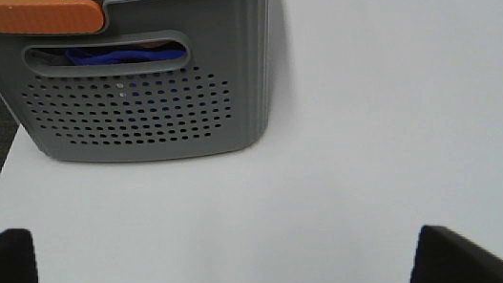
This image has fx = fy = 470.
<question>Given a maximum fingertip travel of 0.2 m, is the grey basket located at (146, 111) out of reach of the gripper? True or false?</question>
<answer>true</answer>
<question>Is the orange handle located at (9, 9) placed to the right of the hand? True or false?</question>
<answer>false</answer>
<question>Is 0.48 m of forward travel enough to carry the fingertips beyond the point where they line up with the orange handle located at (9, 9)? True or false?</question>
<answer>true</answer>
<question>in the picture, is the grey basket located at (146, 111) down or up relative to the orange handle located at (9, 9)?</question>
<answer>down</answer>
